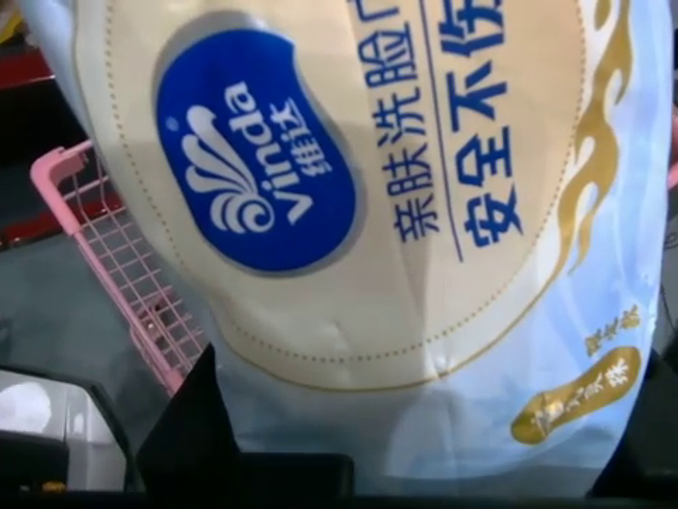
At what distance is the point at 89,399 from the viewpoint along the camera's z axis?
34.78 inches

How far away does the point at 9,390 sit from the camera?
84.3 centimetres

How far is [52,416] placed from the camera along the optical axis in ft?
2.79

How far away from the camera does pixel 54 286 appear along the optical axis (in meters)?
1.08

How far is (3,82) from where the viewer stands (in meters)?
0.72

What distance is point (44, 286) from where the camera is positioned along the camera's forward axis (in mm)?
1071

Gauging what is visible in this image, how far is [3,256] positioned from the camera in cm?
105.8
